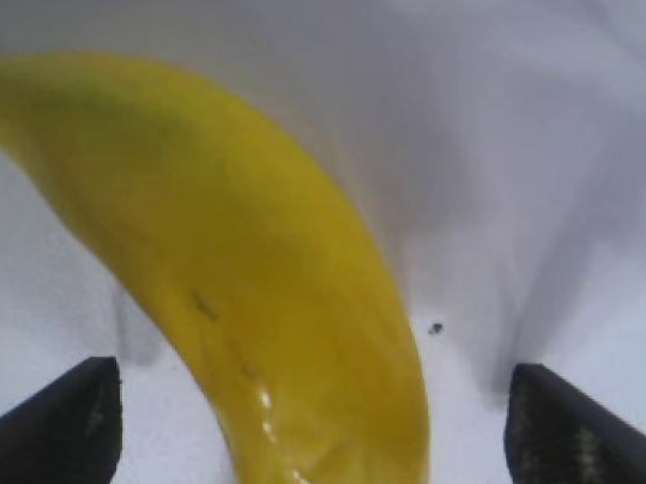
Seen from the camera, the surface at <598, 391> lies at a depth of one hundred thirty-five millimetres.
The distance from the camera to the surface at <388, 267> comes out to one hundred twenty-four millimetres.
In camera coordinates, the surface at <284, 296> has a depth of ninety-seven millimetres.
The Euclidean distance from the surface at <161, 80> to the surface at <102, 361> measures fifty-two millimetres.
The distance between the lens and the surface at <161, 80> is one hundred three millimetres.
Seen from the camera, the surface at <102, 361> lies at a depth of one hundred thirteen millimetres.
